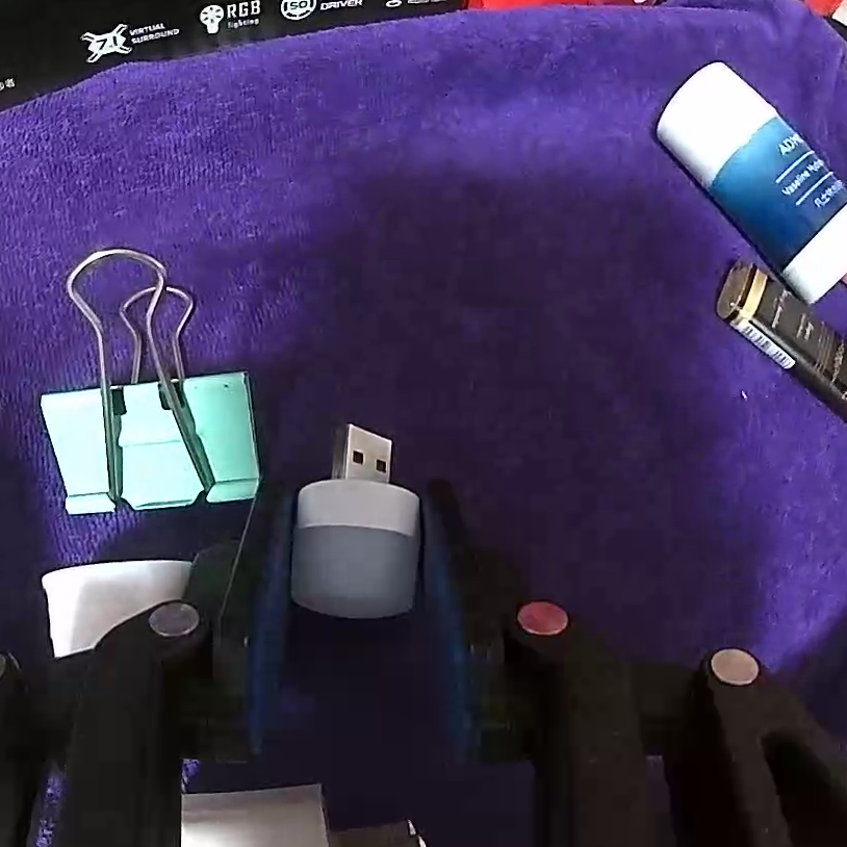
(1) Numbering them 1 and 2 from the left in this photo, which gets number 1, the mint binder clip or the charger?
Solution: the mint binder clip
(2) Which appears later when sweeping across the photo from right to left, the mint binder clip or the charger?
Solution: the mint binder clip
